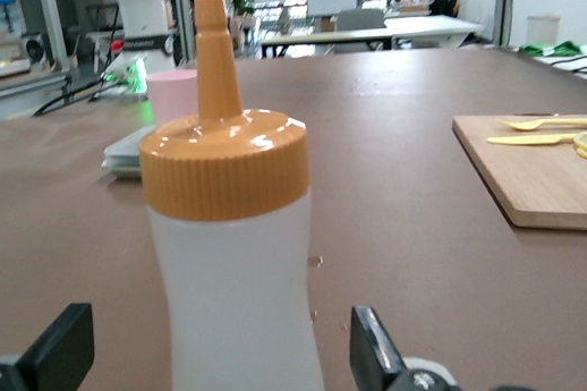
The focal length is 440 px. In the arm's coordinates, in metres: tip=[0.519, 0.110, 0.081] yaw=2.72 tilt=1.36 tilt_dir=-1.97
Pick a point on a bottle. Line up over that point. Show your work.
Bottle: pixel (224, 170)
Going straight down, the gripper lands at: (225, 314)
Offset right in the image ≈ 0.009 m
Offset up in the image ≈ -0.029 m, ignoring height (the point only appears above the landing spot because of the viewpoint)
Image right, in the arm's axes = (cos(yaw), sin(yaw)) = (cos(2.72), sin(2.72)) = (-0.912, 0.409)
Image up, in the arm's axes = (-sin(yaw), cos(yaw)) = (-0.409, -0.912)
Move = offset right · image right + offset up · image up = 0.009 · (-0.912, 0.409) + (-0.029) · (-0.409, -0.912) = (0.004, 0.030) m
Goal = tip + move = (0.519, 0.110) + (0.004, 0.030) = (0.523, 0.140) m
Distance to move = √(0.004² + 0.030²) = 0.030 m
Lined up before moving (within 0.02 m)? 0.030 ≥ 0.02, so no
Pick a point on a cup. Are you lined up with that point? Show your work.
Cup: pixel (172, 90)
Going straight down, the gripper lands at: (225, 314)
Offset right in the image ≈ -0.084 m
Offset up in the image ≈ 0.393 m
Image right, in the arm's axes = (cos(yaw), sin(yaw)) = (cos(2.72), sin(2.72)) = (-0.912, 0.409)
Image up, in the arm's axes = (-sin(yaw), cos(yaw)) = (-0.409, -0.912)
Move = offset right · image right + offset up · image up = -0.084 · (-0.912, 0.409) + 0.393 · (-0.409, -0.912) = (-0.084, -0.393) m
Goal = tip + move = (0.519, 0.110) + (-0.084, -0.393) = (0.435, -0.283) m
Distance to move = √((-0.084)² + (-0.393)²) = 0.402 m
Lined up (within 0.02 m)? 0.402 ≥ 0.02, so no
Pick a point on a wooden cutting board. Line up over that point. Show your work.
Wooden cutting board: pixel (547, 187)
Going straight down, the gripper lands at: (225, 314)
Offset right in the image ≈ 0.281 m
Offset up in the image ≈ 0.238 m
Image right, in the arm's axes = (cos(yaw), sin(yaw)) = (cos(2.72), sin(2.72)) = (-0.912, 0.409)
Image up, in the arm's axes = (-sin(yaw), cos(yaw)) = (-0.409, -0.912)
Move = offset right · image right + offset up · image up = 0.281 · (-0.912, 0.409) + 0.238 · (-0.409, -0.912) = (-0.354, -0.102) m
Goal = tip + move = (0.519, 0.110) + (-0.354, -0.102) = (0.165, 0.008) m
Distance to move = √((-0.354)² + (-0.102)²) = 0.368 m
Lined up before moving (within 0.02 m)? 0.368 ≥ 0.02, so no
